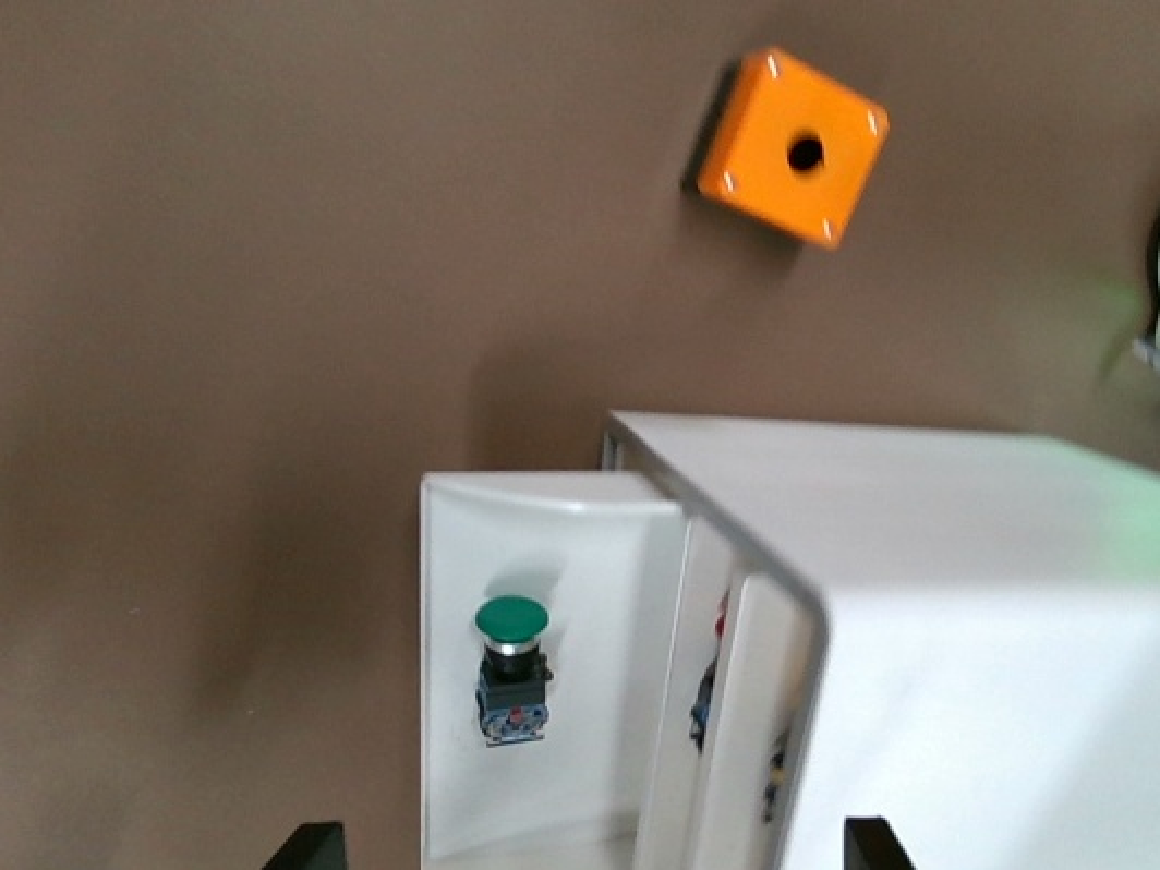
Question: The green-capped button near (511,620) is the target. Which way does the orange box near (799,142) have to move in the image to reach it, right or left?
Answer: Left.

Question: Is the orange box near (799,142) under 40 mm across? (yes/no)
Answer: No.

